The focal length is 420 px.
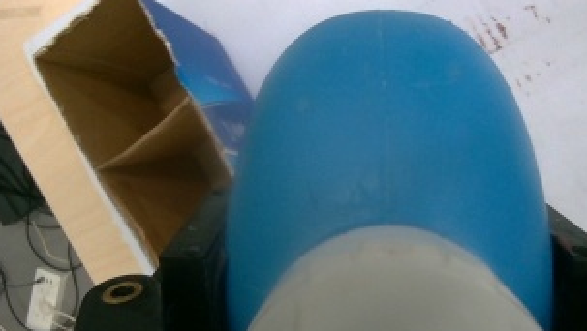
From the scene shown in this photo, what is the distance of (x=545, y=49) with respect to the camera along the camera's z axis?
0.397m

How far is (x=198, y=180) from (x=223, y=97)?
0.124 metres

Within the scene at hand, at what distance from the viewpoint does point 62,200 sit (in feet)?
1.844

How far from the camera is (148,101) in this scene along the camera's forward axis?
1.558 ft

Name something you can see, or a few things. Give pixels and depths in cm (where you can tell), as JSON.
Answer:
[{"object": "bottle", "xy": [390, 134], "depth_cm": 7.5}, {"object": "box", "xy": [134, 128]}]

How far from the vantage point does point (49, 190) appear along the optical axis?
22.27 inches

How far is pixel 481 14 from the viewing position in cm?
40.9

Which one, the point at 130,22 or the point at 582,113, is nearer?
the point at 130,22

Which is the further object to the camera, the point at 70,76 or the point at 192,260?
the point at 70,76

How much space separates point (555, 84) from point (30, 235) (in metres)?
1.474

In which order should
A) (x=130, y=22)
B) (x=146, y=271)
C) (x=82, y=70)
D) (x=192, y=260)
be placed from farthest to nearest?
1. (x=146, y=271)
2. (x=82, y=70)
3. (x=130, y=22)
4. (x=192, y=260)

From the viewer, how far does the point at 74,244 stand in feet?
1.857

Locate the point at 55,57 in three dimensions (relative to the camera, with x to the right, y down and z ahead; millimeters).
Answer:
(-189, -86, 352)

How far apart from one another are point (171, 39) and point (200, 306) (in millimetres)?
292

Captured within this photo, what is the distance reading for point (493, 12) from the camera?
40.6cm

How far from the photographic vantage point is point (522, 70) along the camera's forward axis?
404 mm

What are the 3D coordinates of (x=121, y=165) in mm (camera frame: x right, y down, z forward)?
(-138, 0, 350)

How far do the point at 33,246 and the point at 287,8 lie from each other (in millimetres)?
1283
